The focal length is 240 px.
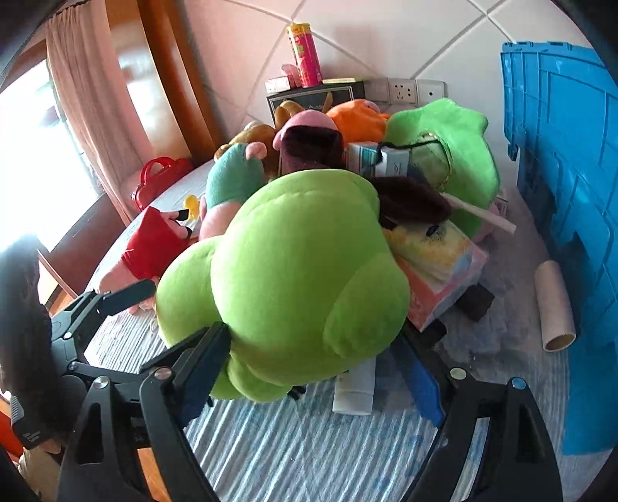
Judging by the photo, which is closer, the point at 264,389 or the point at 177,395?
the point at 177,395

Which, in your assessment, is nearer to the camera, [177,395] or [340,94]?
[177,395]

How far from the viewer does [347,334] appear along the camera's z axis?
9.2cm

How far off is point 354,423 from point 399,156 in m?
0.239

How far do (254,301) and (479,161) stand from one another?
0.775 ft

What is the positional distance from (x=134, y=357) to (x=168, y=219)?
0.218 metres

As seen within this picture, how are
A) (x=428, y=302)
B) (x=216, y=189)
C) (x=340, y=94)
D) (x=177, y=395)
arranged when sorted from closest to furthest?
1. (x=177, y=395)
2. (x=428, y=302)
3. (x=216, y=189)
4. (x=340, y=94)

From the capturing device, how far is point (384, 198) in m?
0.165

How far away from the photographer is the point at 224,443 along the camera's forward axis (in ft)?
0.546

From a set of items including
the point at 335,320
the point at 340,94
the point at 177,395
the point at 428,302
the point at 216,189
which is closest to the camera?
the point at 177,395

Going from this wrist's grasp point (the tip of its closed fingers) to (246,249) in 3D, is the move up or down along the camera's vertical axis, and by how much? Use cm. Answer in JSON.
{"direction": "up", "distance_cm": 4.2}

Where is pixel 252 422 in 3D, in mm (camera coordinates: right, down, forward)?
(-51, 152, 181)

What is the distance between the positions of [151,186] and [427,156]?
35.35 inches

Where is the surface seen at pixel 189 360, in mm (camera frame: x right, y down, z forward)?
(-46, 38, 78)

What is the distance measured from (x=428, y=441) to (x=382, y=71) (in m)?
0.832

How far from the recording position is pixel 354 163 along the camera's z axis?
0.700 feet

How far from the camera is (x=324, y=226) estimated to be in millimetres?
98

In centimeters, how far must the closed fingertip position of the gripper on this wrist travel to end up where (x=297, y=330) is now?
3.3

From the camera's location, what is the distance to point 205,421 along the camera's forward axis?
185 mm

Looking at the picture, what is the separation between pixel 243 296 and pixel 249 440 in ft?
0.540

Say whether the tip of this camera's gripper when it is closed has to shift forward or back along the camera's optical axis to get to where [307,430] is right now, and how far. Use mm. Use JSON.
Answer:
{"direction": "forward", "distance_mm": 40}

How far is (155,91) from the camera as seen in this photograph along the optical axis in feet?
1.951

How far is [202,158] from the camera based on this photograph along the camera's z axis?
886 mm

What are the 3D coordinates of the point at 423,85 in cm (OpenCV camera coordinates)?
(35.3, -53.6, 50.8)

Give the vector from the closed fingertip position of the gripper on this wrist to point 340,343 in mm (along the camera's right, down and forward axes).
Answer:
(13, -3, -36)

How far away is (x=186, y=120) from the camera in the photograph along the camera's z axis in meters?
0.758

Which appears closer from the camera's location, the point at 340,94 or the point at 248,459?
the point at 248,459
